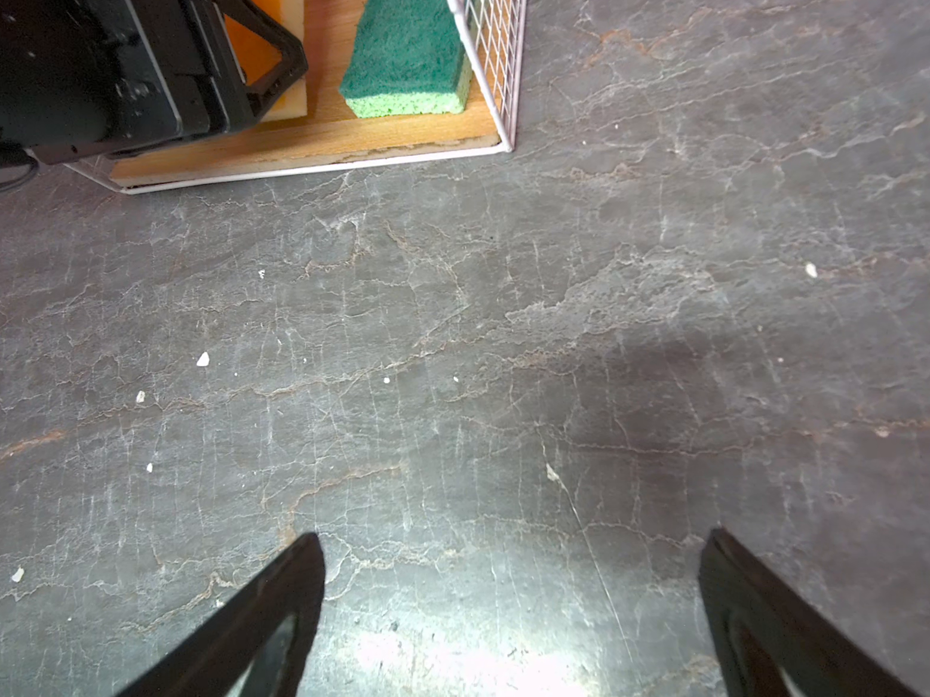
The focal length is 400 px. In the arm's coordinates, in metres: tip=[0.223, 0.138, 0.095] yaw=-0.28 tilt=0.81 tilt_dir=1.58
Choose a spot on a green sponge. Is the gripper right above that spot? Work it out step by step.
Green sponge: at (408, 74)
Where the gripper would land: (560, 515)
Gap right in the image ≈ -0.065 m
Gap up in the image ≈ 0.203 m
Image right, in the arm's axes = (cos(yaw), sin(yaw)) = (cos(-0.28), sin(-0.28)) = (0.961, -0.276)
Image up, in the arm's axes = (-sin(yaw), cos(yaw)) = (0.276, 0.961)
Move = gap right · image right + gap up · image up = -0.065 · (0.961, -0.276) + 0.203 · (0.276, 0.961) = (-0.006, 0.213) m
Target = tip + move = (0.223, 0.138) + (-0.006, 0.213) = (0.217, 0.351) m
Length of the move = √((-0.006)² + 0.213²) = 0.213 m
Lined up (within 0.02 m)? 0.213 ≥ 0.02, so no
